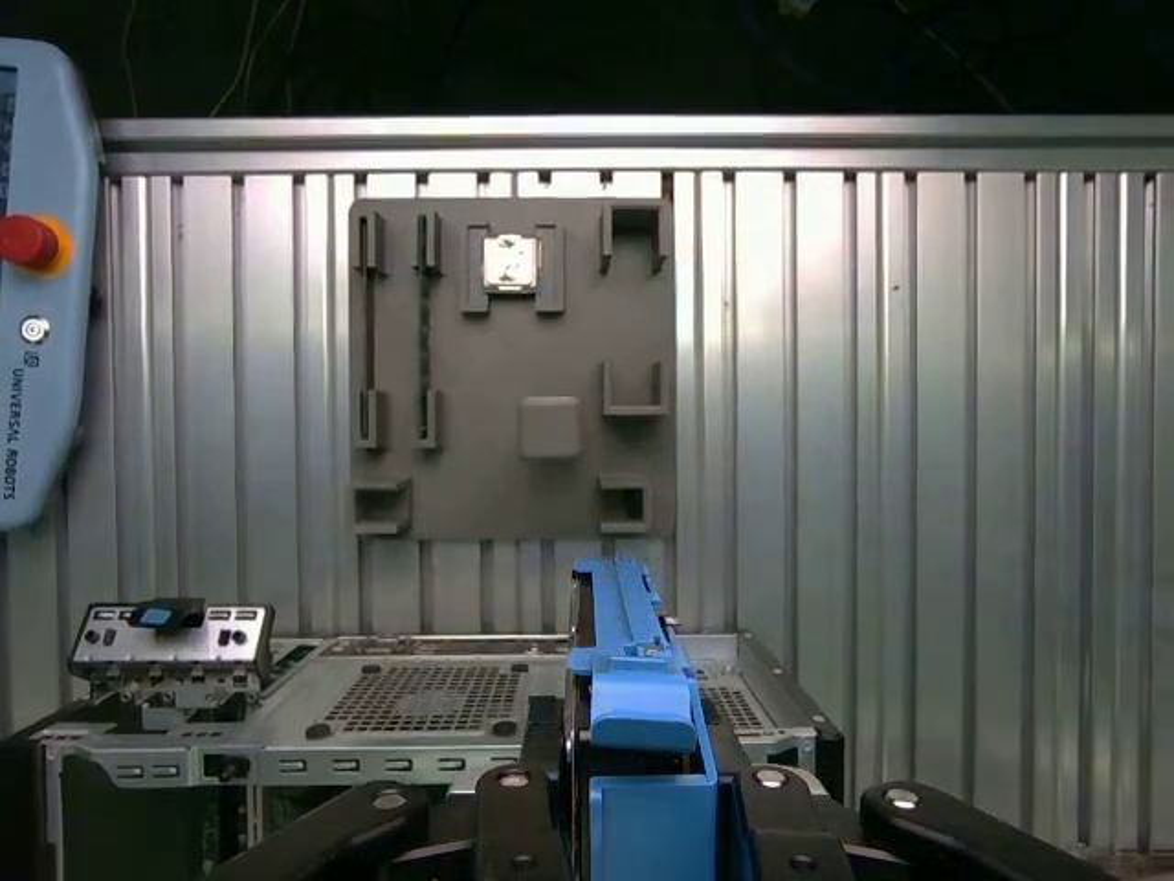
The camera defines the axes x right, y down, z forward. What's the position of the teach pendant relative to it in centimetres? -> (-33.0, -10.5, 43.1)
